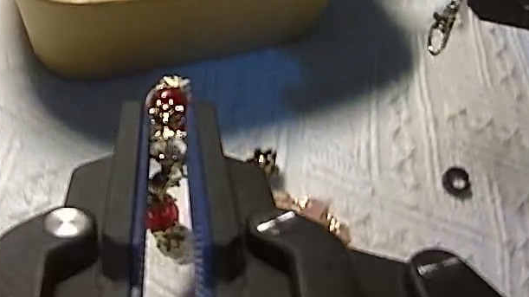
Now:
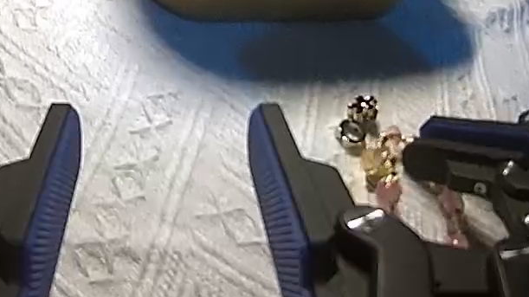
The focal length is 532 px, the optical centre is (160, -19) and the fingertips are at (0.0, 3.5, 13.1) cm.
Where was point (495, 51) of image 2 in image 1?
[443, 55]
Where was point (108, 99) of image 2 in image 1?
out of view
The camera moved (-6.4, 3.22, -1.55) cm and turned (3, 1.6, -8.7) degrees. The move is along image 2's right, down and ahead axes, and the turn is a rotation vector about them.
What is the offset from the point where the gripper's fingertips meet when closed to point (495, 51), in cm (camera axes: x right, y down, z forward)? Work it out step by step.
Same point in image 1: (443, 55)
Lens distortion: too large to triangulate
Depth ≈ 26.6 cm
Right of the camera ≈ 19.7 cm
Down from the camera ≈ 4.1 cm
Offset = (right, down, depth) − fingertips = (19.7, 4.1, 26.6) − (0.0, 3.5, 13.1) = (19.7, 0.6, 13.5) cm
Between the fingers? no
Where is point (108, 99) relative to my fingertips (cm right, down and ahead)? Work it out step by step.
Same point in image 1: out of view, so can't triangulate
Depth ≈ 19.9 cm
Right of the camera = (x − centre x) × depth / focal length = (108 − 160) × 19.9 / 532 = -1.9 cm
Down from the camera = (y − centre y) × depth / focal length = (99 − (-19)) × 19.9 / 532 = 4.4 cm
Offset = (right, down, depth) − fingertips = (-1.9, 4.4, 19.9) − (0.0, 3.5, 13.1) = (-1.9, 0.9, 6.8) cm
Between the fingers? no
